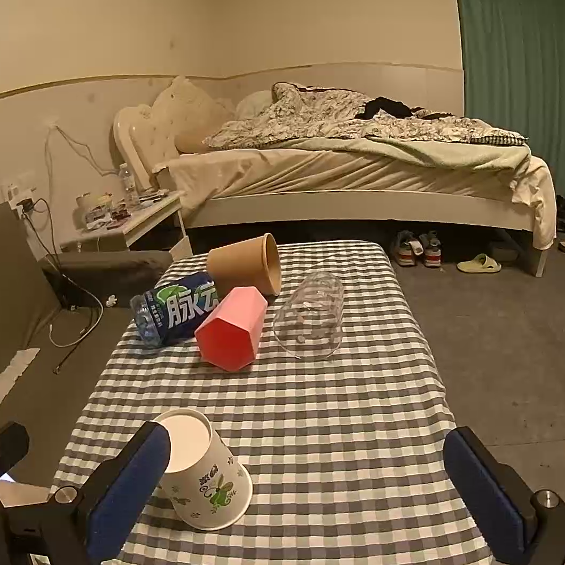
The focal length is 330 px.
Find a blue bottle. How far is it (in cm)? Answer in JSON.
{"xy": [174, 310], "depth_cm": 37.0}
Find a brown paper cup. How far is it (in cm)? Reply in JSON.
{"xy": [246, 264], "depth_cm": 41.1}
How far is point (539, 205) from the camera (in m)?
1.153
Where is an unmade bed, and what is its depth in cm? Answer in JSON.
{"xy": [362, 155], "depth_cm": 124.0}
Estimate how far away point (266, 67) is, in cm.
212.9
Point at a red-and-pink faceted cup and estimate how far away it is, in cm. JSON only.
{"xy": [230, 328], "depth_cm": 31.9}
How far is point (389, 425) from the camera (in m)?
0.279
